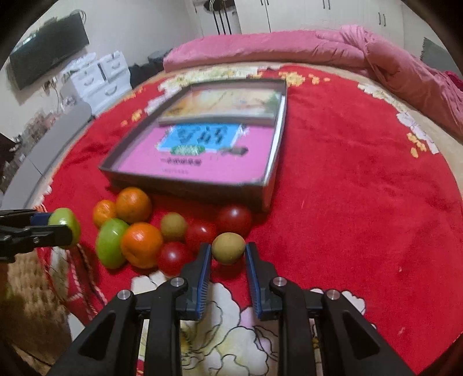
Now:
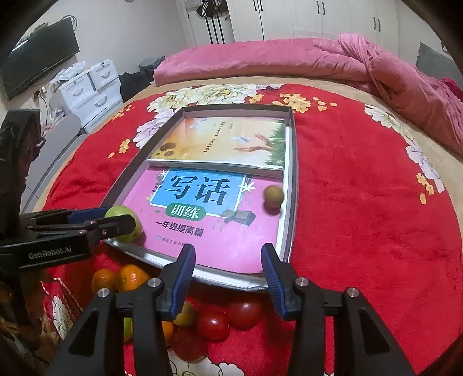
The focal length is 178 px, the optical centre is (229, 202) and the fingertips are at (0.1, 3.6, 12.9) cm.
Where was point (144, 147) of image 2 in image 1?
[154, 111]
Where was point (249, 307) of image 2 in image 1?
[238, 213]
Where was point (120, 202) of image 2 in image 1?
[129, 151]
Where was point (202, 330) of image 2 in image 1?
[191, 239]
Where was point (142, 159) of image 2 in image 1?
[152, 119]
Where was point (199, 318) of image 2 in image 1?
[189, 228]
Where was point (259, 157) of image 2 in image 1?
[254, 112]
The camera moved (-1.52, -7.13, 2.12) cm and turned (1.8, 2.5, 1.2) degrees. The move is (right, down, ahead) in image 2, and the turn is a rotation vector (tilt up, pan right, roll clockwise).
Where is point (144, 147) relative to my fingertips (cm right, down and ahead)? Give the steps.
Match in image 1: (154, 111)
Lens distortion: too large to triangulate
Depth by eye ≈ 25.8 cm
Right of the camera ≈ -14.0 cm
Down from the camera ≈ -9.0 cm
Offset = (right, down, depth) - fingertips = (-14.0, -9.0, 25.8) - (0.1, 3.6, 12.9) = (-14.1, -12.6, 12.9) cm
Is that point where the fingertips would close? no
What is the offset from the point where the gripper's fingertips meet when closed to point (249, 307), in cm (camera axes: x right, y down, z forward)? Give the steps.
Match in image 1: (238, 213)
Lens distortion: too large to triangulate
Depth by eye ≈ 12.2 cm
Right of the camera ≈ 1.6 cm
Down from the camera ≈ 8.3 cm
Offset = (right, down, depth) - fingertips = (1.6, 8.3, 12.2) - (0.1, 3.6, 12.9) = (1.5, 4.7, -0.7) cm
Is that point where the fingertips would close? no
